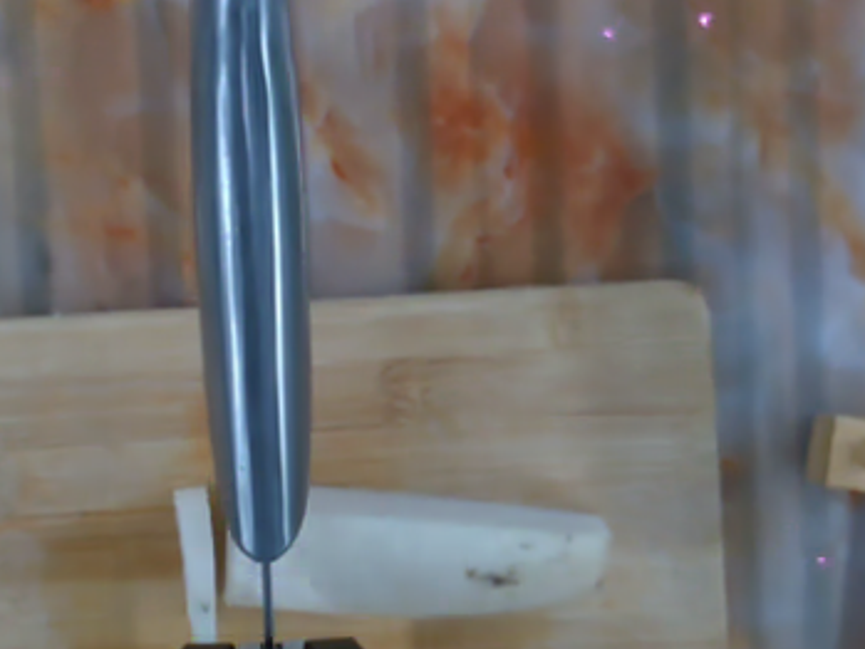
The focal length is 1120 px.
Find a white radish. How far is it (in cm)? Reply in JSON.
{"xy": [400, 556], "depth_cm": 30.9}
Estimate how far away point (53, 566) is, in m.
0.333
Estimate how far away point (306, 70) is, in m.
0.347
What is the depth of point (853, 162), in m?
0.351
